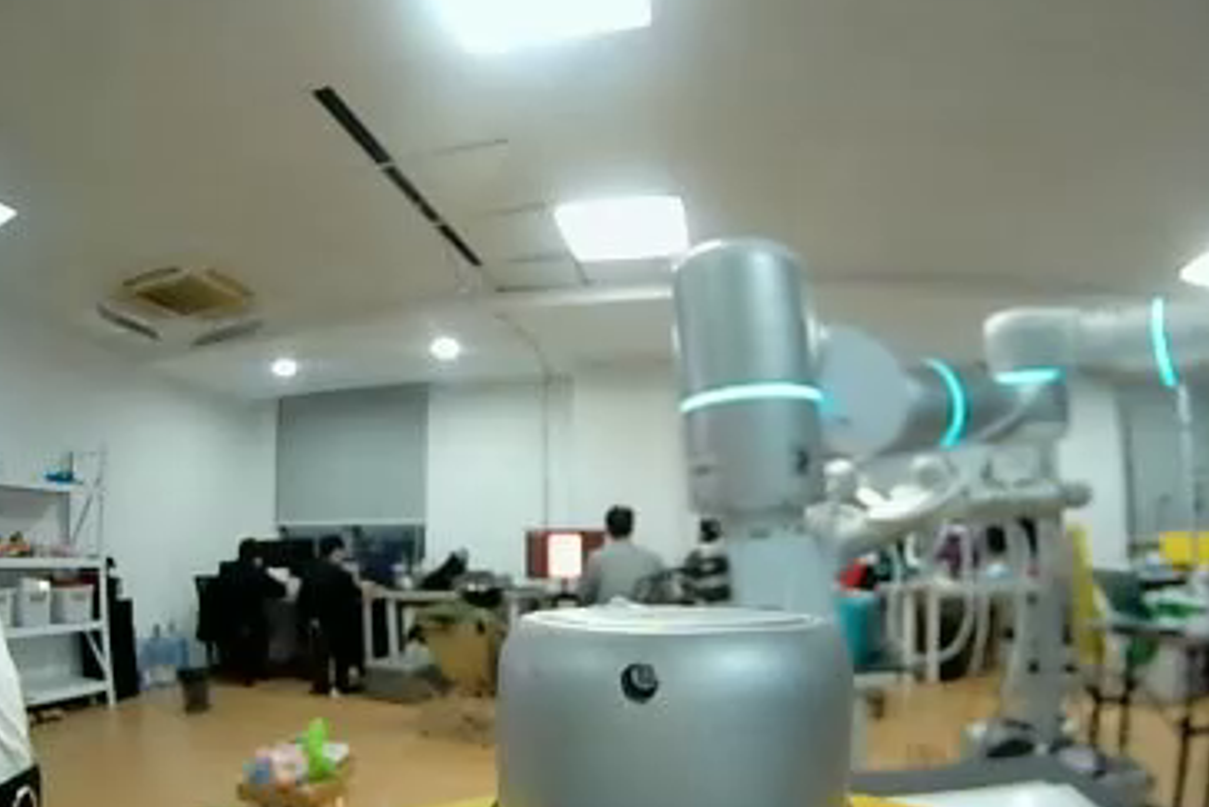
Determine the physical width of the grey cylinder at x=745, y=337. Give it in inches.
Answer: 3.5 in or so.
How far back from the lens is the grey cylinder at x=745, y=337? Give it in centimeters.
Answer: Its depth is about 45.5 cm.
